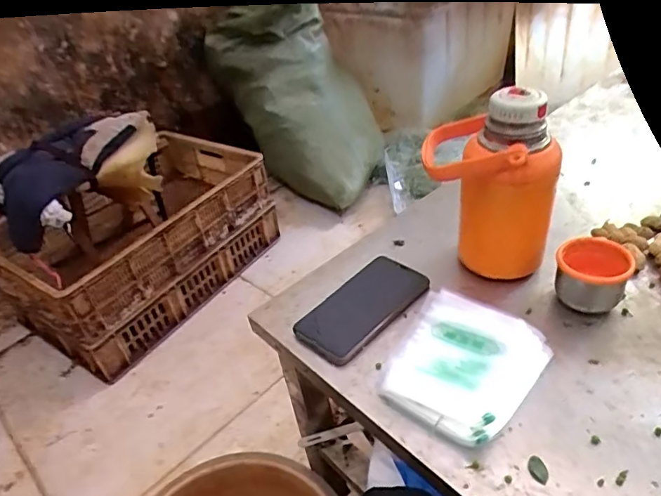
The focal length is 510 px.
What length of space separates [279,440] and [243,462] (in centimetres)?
17.8

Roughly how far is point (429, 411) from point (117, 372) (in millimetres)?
944

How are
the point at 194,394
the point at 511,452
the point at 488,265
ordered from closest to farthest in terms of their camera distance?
the point at 511,452 < the point at 488,265 < the point at 194,394

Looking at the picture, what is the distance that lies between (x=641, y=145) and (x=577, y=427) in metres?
0.568

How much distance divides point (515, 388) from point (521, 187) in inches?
7.50

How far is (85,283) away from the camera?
3.393ft

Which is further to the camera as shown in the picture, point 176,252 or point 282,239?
point 282,239

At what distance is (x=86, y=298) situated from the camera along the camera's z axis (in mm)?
1064

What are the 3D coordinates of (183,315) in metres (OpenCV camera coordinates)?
(-0.381, 0.176, 1.334)

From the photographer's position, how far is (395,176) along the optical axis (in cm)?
160.9

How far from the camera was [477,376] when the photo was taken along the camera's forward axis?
470mm

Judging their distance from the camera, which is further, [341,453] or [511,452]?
[341,453]

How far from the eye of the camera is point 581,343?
1.685 feet

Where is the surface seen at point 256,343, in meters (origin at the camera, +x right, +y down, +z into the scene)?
(-0.175, 0.224, 1.208)

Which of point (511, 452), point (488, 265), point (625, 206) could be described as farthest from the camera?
point (625, 206)

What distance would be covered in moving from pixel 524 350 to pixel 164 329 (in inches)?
39.06

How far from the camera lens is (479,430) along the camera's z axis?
0.423 metres

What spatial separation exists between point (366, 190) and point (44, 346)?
102.8 centimetres

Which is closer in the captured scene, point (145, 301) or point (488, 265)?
point (488, 265)

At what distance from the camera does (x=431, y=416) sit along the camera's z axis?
1.440ft

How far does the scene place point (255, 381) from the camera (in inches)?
43.95

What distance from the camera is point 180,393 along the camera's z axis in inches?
45.24

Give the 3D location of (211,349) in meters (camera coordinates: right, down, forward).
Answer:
(-0.289, 0.246, 1.245)
